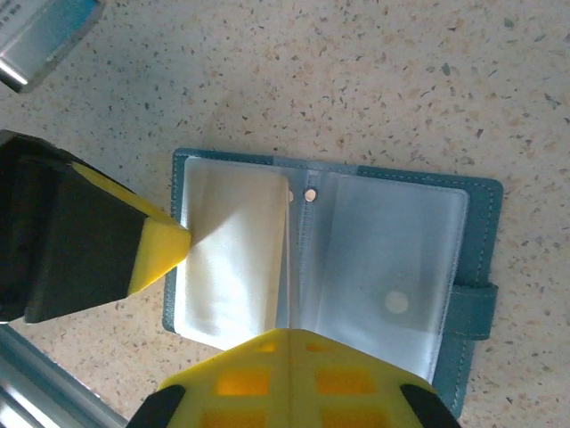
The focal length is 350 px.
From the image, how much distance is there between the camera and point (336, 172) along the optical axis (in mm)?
162

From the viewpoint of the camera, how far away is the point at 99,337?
22.8cm

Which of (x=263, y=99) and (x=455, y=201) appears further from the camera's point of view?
(x=263, y=99)

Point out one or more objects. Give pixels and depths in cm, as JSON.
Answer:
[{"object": "card holder", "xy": [392, 259], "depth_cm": 15.5}]

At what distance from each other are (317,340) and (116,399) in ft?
0.684

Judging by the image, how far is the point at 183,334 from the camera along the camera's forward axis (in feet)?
0.617

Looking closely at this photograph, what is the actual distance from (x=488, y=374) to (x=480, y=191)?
7.8 cm

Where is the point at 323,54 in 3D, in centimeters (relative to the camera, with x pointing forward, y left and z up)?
(16.0, -1.7, 7.5)

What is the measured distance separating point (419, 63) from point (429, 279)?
0.091 m

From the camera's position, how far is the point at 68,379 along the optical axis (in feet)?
0.801

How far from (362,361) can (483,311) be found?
9.2 cm

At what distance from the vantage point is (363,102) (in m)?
0.155

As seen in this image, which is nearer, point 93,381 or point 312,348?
point 312,348

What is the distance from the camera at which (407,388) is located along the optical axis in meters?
0.062

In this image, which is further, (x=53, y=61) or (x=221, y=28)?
(x=221, y=28)

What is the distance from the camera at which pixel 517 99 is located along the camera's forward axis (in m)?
0.135

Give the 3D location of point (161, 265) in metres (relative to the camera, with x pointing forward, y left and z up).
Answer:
(0.158, 0.057, -0.022)

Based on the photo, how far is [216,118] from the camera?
0.183 m
